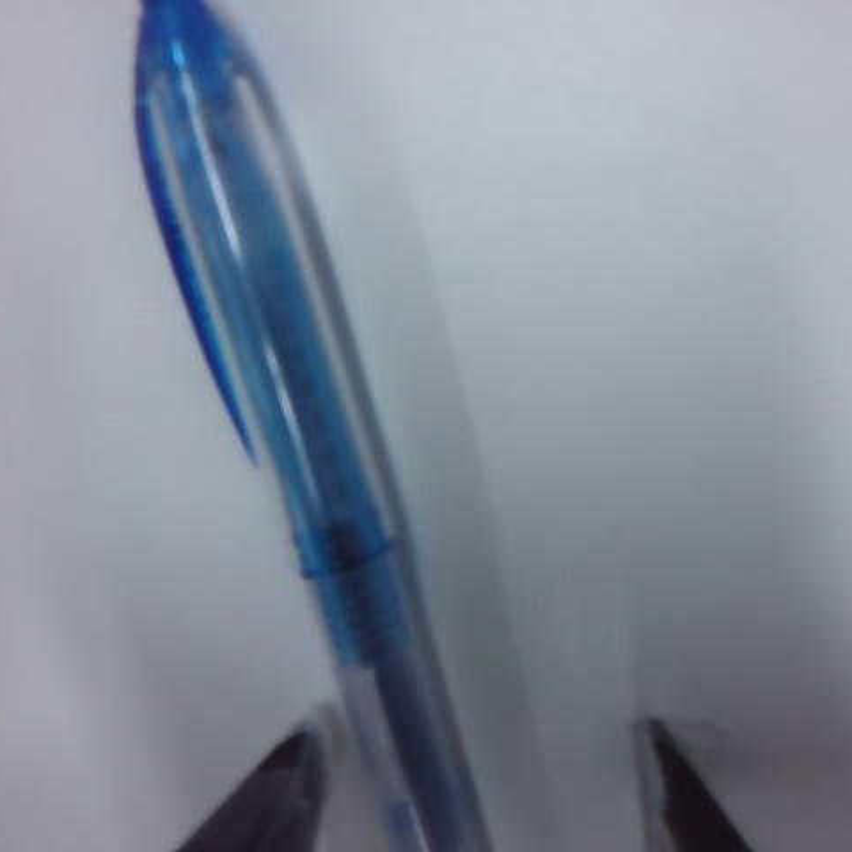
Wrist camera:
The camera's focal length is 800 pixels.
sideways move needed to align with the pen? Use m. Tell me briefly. From here, 0.019 m left.
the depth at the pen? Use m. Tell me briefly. Around 0.092 m.
